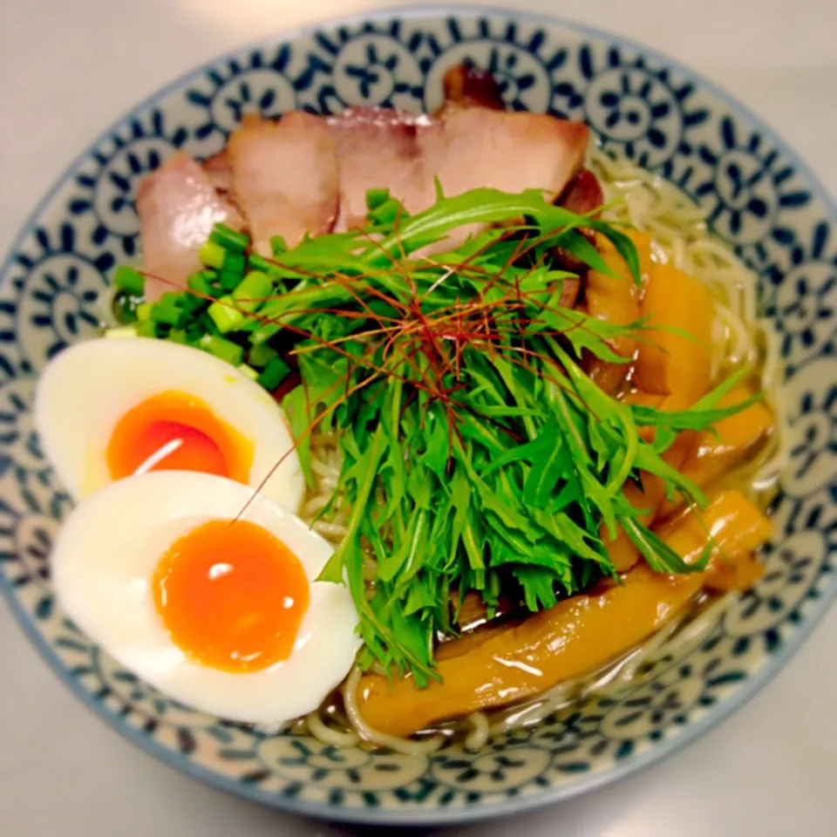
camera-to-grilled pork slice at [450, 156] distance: 24.0 cm
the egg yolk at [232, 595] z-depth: 20.7 cm
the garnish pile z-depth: 20.4 cm
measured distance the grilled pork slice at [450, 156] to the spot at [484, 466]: 7.6 cm
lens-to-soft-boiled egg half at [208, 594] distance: 20.8 cm
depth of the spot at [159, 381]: 22.0 cm
